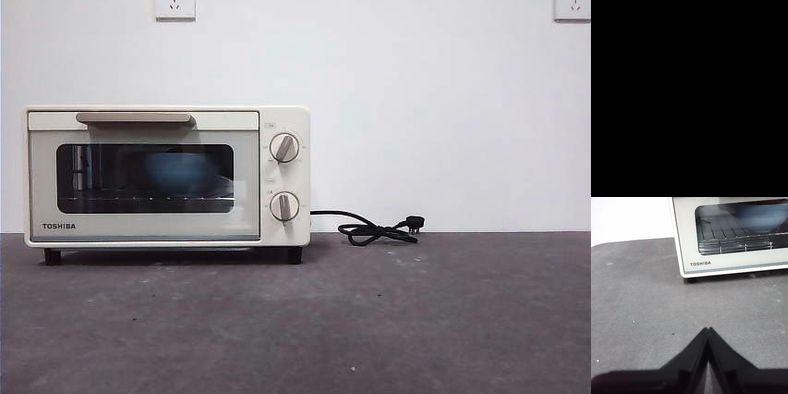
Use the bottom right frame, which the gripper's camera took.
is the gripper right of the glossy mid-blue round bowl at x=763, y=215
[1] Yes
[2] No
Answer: [2]
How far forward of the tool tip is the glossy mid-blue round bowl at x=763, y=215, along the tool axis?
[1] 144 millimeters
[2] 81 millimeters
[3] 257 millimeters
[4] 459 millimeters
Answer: [3]
